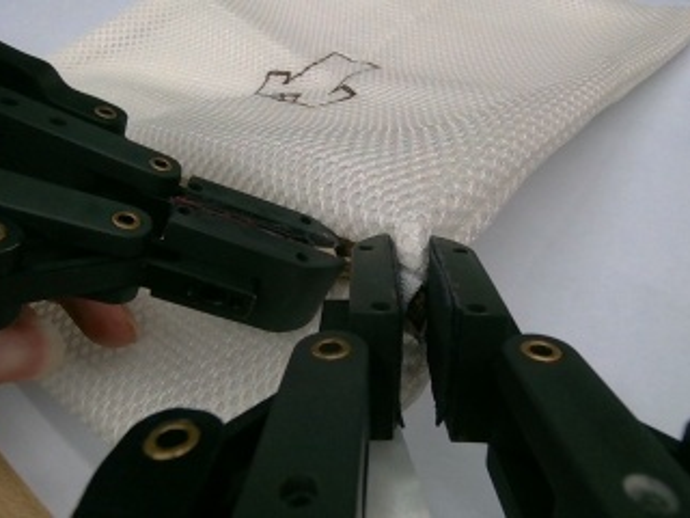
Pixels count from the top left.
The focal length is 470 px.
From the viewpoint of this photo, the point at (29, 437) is 14.9cm away.
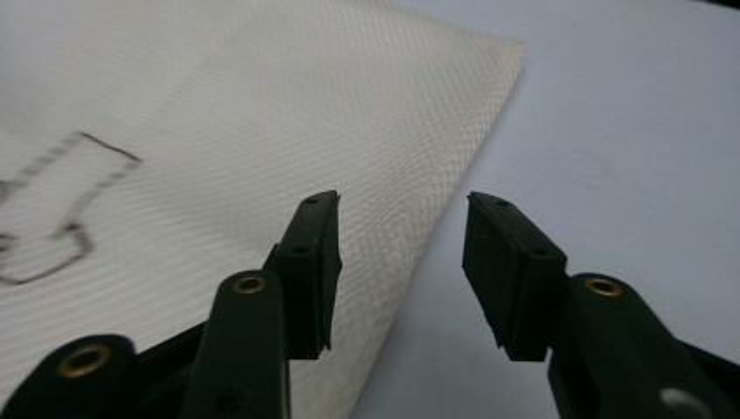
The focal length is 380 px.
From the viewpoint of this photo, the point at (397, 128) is 16.9cm away.
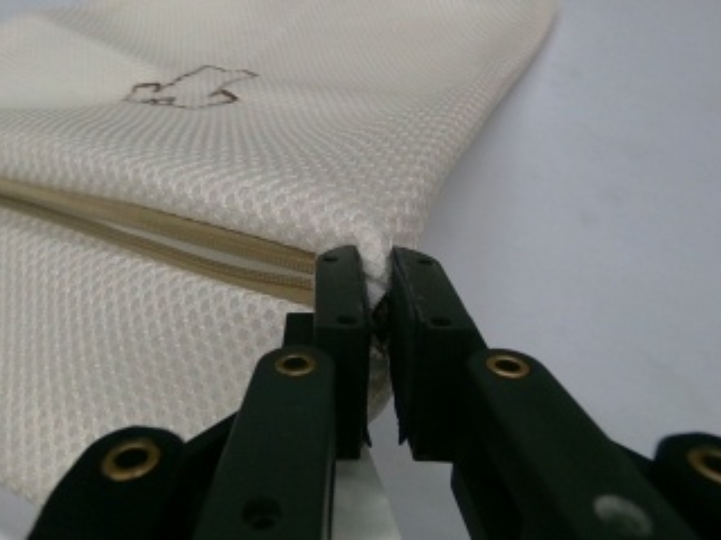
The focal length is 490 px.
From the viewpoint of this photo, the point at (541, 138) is 23.4cm away.
